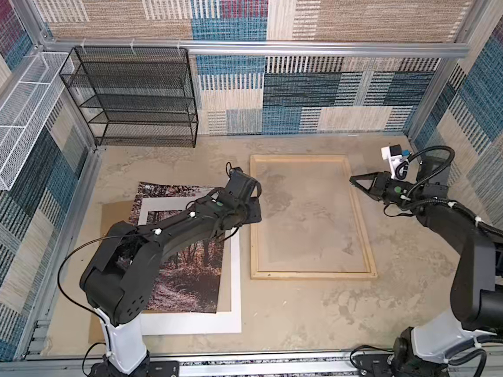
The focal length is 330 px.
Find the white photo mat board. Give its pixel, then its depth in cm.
(227, 318), 83.4 cm
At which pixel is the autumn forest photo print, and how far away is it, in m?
(195, 287), 0.884 m
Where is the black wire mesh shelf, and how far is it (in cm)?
(130, 96), 112.7 cm
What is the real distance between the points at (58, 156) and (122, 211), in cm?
27.1
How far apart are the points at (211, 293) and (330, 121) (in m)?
0.75
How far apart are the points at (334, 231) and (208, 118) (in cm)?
58.5
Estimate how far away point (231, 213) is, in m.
0.70
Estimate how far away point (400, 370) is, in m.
0.69
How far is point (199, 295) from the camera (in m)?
0.86
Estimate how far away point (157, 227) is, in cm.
54.9
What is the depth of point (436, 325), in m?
0.59
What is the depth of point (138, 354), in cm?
63.2
